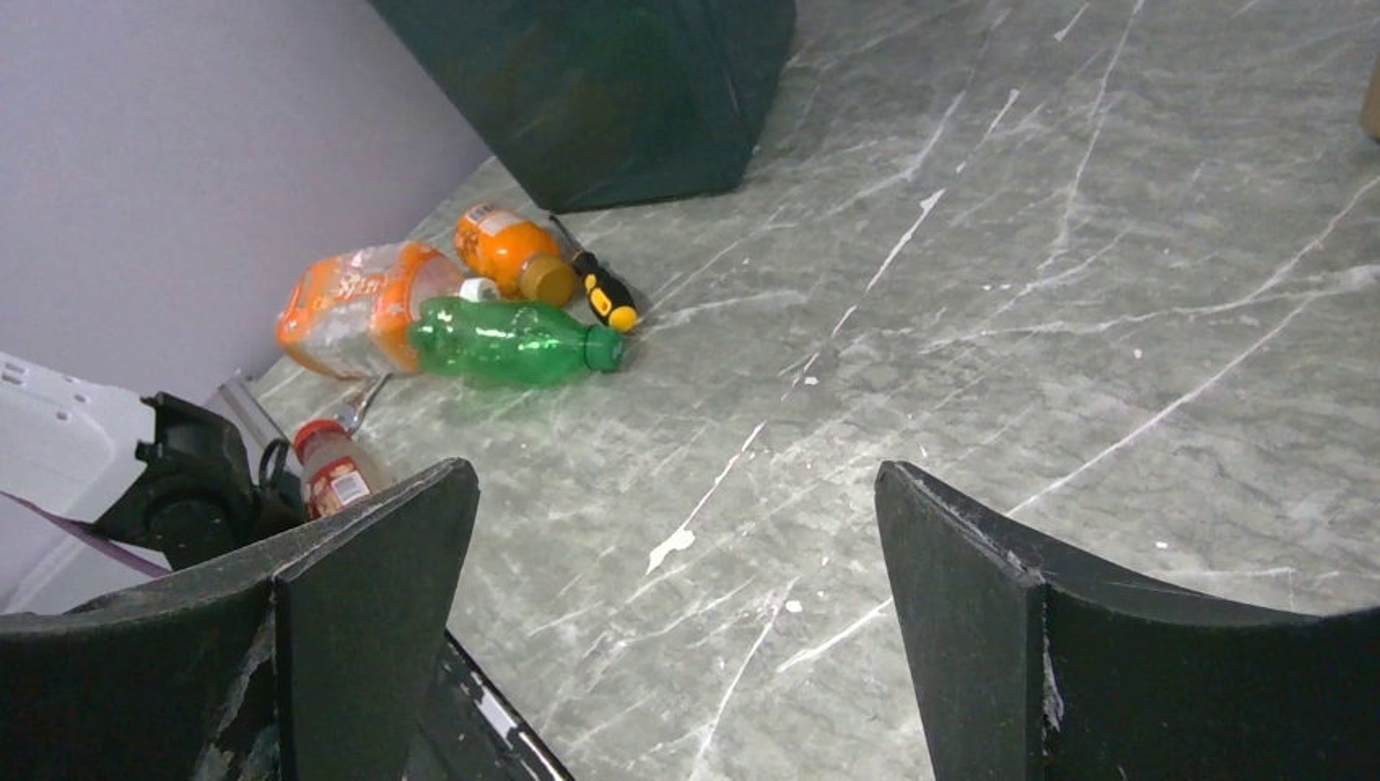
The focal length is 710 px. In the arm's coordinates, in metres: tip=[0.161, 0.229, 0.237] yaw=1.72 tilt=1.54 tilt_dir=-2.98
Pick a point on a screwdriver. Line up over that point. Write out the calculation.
Screwdriver: pixel (606, 292)
Going straight down, the gripper lands at: (886, 722)
Offset right in the image ≈ -0.152 m
Offset up in the image ≈ 0.301 m
Image right, in the arm's axes = (cos(yaw), sin(yaw)) = (cos(1.72), sin(1.72)) = (-0.149, 0.989)
Image up, in the arm's axes = (-sin(yaw), cos(yaw)) = (-0.989, -0.149)
Move = offset right * image right + offset up * image up = -0.152 * (-0.149, 0.989) + 0.301 * (-0.989, -0.149) = (-0.275, -0.195) m
New position = tip + move = (0.161, 0.229) + (-0.275, -0.195) = (-0.114, 0.034) m
Length of the move = sqrt((-0.275)^2 + (-0.195)^2) = 0.337 m
Lined up already (within 0.02 m)? 0.337 >= 0.02, so no
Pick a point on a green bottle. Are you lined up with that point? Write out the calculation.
Green bottle: pixel (515, 342)
Going straight down, the gripper lands at: (886, 722)
Offset right in the image ≈ -0.215 m
Offset up in the image ≈ 0.261 m
Image right, in the arm's axes = (cos(yaw), sin(yaw)) = (cos(1.72), sin(1.72)) = (-0.149, 0.989)
Image up, in the arm's axes = (-sin(yaw), cos(yaw)) = (-0.989, -0.149)
Move = offset right * image right + offset up * image up = -0.215 * (-0.149, 0.989) + 0.261 * (-0.989, -0.149) = (-0.226, -0.252) m
New position = tip + move = (0.161, 0.229) + (-0.226, -0.252) = (-0.065, -0.023) m
Length of the move = sqrt((-0.226)^2 + (-0.252)^2) = 0.338 m
Lined up (within 0.02 m)? 0.338 >= 0.02, so no
